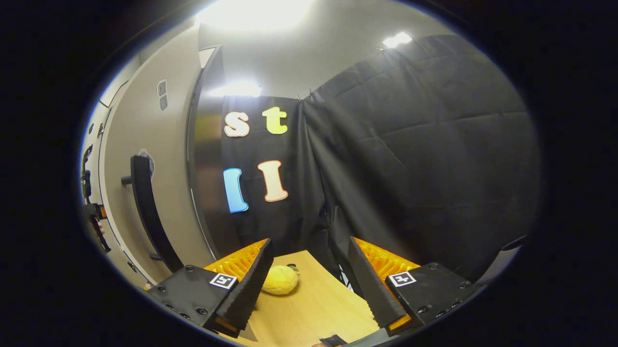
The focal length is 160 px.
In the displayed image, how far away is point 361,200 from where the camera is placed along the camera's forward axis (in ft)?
2.45

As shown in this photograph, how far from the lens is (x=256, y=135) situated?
40.63 inches

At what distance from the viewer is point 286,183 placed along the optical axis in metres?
1.08

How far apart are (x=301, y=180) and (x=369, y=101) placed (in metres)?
0.76

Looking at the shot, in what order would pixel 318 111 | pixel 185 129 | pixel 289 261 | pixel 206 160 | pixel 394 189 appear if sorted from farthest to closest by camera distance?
pixel 318 111 > pixel 289 261 > pixel 394 189 > pixel 206 160 > pixel 185 129

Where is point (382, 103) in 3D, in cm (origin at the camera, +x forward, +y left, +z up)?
(56.6, -32.8, 37.6)

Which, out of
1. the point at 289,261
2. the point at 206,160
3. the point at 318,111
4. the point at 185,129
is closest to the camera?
the point at 185,129

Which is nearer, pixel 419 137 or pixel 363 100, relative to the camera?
pixel 419 137

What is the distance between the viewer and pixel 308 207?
109.3 centimetres

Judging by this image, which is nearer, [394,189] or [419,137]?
[419,137]

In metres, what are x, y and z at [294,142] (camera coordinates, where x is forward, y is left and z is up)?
(1.189, 0.123, 0.304)

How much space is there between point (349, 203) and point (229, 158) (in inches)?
31.07

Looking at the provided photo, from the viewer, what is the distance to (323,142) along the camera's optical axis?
101.5cm

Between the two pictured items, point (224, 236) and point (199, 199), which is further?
point (224, 236)

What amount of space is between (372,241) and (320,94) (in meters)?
1.15

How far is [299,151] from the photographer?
1177 millimetres

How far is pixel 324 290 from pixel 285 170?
88.8 centimetres

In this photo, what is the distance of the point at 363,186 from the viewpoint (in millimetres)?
737

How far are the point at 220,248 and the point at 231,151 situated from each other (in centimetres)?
76.2

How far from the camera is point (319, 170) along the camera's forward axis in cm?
110.4

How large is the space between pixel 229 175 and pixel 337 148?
662 mm

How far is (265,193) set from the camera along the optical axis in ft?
3.22

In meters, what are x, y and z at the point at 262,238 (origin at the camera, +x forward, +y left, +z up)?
(0.917, 0.311, -0.463)
